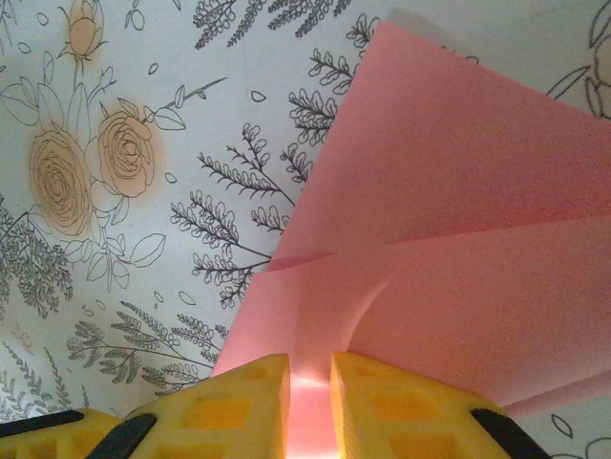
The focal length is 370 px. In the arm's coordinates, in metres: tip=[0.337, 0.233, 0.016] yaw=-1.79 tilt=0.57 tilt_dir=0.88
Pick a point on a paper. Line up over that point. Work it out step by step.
Paper: pixel (458, 220)
Spot straight below the gripper: (313, 371)
Error right in the picture ~ 0.032 m
Error up in the picture ~ 0.040 m
Picture right, in the arm's axes = (cos(yaw), sin(yaw)) = (cos(-1.79), sin(-1.79)) = (-0.217, -0.976)
Picture up, in the arm's axes = (-sin(yaw), cos(yaw)) = (0.976, -0.217)
Move = error right * picture right + error up * picture up = 0.032 * (-0.217, -0.976) + 0.040 * (0.976, -0.217) = (0.032, -0.040) m
Goal = tip + move = (0.337, 0.233) + (0.032, -0.040) = (0.369, 0.193) m
Distance to move = sqrt(0.032**2 + (-0.040)**2) = 0.051 m
Lined up already (within 0.02 m)? 0.051 >= 0.02, so no
